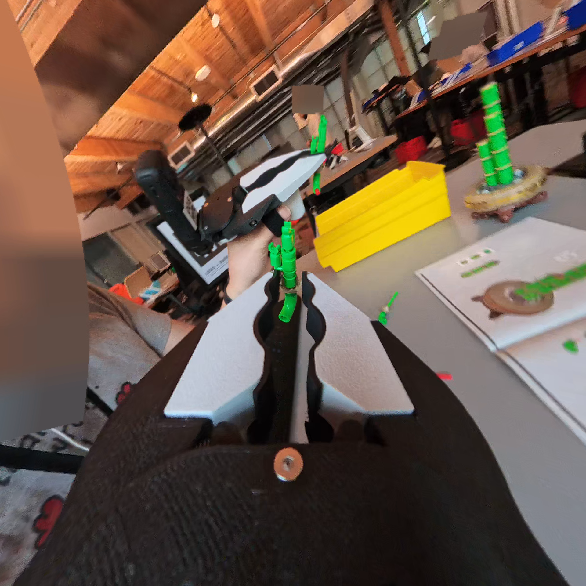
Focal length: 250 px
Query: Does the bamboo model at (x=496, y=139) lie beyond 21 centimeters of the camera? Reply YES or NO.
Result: YES
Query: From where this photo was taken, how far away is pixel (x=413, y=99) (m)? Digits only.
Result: 3.870
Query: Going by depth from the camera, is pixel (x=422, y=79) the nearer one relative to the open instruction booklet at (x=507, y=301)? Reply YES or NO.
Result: NO
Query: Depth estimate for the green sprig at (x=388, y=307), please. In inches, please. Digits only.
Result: 15.0
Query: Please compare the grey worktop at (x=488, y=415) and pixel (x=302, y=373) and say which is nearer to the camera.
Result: grey worktop at (x=488, y=415)
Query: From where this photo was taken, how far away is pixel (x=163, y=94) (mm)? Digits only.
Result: 4783
